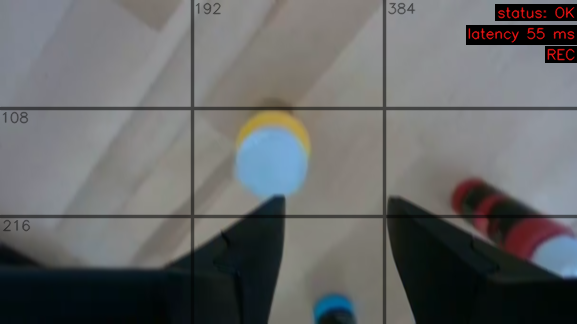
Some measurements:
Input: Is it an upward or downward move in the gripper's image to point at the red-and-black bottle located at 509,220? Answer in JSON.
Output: {"estimate": "down"}
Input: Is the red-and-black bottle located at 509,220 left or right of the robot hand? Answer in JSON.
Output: {"estimate": "right"}
